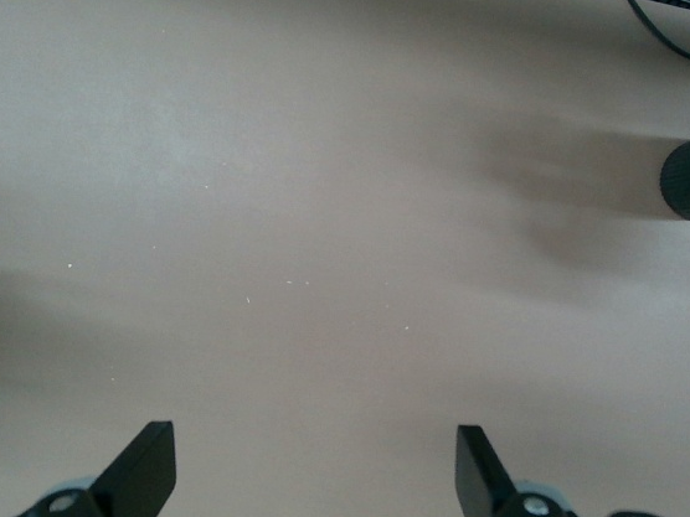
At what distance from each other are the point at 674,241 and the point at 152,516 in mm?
629

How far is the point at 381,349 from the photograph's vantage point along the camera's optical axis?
57.8 cm

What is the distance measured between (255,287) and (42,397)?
29.8 cm

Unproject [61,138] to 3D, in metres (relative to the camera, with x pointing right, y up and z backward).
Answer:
(-0.338, 0.143, -0.573)

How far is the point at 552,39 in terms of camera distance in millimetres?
555

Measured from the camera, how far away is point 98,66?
0.567 meters

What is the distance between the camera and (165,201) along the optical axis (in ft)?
1.883

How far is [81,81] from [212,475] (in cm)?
50.1

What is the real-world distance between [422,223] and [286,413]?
11.14 inches

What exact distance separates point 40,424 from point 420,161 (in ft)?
1.853

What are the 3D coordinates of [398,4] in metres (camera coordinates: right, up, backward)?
(0.063, 0.296, -0.557)

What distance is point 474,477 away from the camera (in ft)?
0.408

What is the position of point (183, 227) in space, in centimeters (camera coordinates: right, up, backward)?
(-19.3, 3.7, -57.5)

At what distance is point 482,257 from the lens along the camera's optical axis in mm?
570

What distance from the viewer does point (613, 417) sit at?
576mm

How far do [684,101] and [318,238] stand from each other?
0.461 metres

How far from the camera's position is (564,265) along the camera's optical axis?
568mm

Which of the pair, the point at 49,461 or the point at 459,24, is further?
the point at 49,461

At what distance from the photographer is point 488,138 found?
1.845 ft
